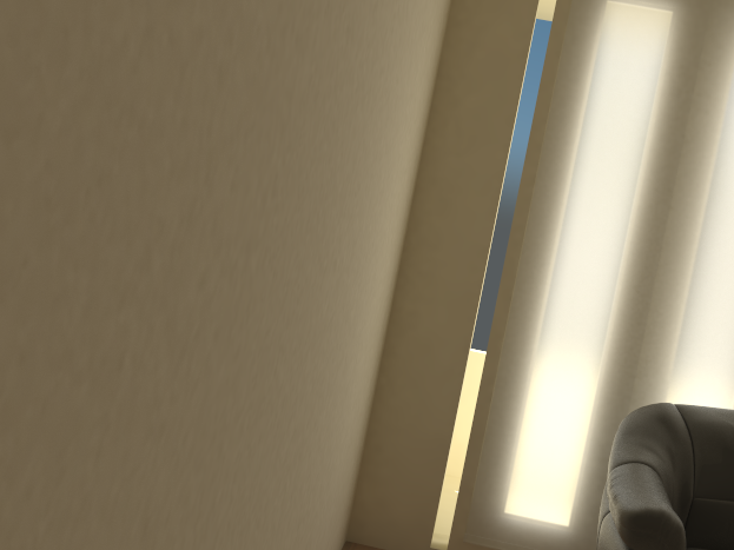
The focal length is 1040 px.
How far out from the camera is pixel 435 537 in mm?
4500

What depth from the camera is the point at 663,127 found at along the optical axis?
13.6ft

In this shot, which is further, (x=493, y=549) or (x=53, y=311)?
(x=493, y=549)

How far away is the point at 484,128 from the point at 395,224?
2.26 feet

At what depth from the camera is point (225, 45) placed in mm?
1412

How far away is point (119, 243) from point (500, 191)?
3.19 m

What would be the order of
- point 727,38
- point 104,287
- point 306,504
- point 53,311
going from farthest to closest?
1. point 727,38
2. point 306,504
3. point 104,287
4. point 53,311

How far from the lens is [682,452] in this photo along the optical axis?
3.82m

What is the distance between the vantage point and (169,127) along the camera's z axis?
1.26 meters

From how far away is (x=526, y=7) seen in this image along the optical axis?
4208mm

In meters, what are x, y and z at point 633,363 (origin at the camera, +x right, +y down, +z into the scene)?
(1.08, 0.36, 4.19)

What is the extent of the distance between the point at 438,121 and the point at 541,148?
43 cm

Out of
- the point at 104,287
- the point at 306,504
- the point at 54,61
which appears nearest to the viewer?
the point at 54,61

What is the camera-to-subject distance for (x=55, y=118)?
0.96m

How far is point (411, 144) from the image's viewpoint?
3857 mm

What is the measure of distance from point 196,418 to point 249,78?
535 mm

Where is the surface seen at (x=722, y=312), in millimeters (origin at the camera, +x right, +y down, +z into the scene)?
(1425, 151, 4134)

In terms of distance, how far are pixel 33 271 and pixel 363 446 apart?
135 inches

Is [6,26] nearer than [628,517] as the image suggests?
Yes

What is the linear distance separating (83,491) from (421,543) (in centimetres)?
329

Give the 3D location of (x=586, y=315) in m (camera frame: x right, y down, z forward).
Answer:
(0.89, 0.16, 4.21)

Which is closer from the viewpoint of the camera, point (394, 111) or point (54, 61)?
point (54, 61)

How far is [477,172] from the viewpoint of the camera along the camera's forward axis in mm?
4264
